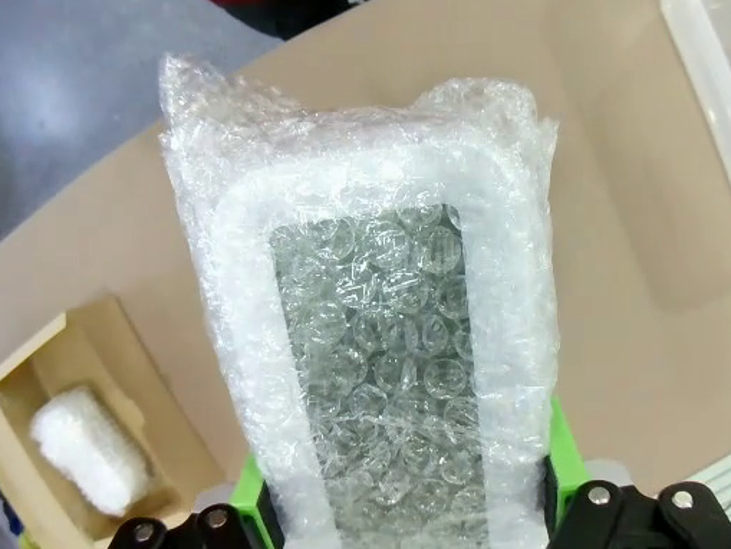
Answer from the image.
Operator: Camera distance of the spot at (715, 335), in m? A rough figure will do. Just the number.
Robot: 0.45
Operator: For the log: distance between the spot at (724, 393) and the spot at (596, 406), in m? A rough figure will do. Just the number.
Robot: 0.15
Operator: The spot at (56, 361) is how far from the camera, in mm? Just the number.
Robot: 559
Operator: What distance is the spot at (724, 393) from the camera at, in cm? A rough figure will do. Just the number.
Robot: 46
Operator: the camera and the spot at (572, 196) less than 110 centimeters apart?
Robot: yes
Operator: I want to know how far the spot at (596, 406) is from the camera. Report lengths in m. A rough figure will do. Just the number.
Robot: 0.48
